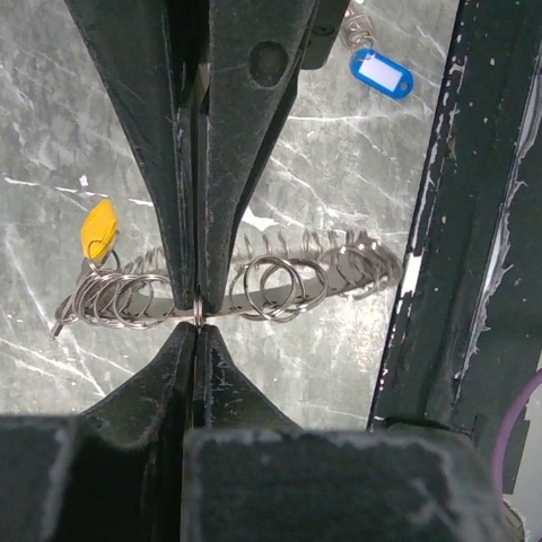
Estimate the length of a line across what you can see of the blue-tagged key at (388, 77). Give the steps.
Physical size ~ 5.0 cm
Edges: (352, 57), (411, 90)
Size in the image = sqrt((411 - 352)**2 + (90 - 57)**2) = 68 px
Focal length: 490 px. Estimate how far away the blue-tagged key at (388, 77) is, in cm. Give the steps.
Distance = focal length * physical size / size in the image = 490 * 5.0 / 68 = 36.0 cm
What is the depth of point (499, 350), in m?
0.380
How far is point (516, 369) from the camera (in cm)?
38.2
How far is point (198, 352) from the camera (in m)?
0.117
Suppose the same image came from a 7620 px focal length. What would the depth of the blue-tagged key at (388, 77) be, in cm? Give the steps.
Distance = focal length * physical size / size in the image = 7620 * 5.0 / 68 = 560.3 cm
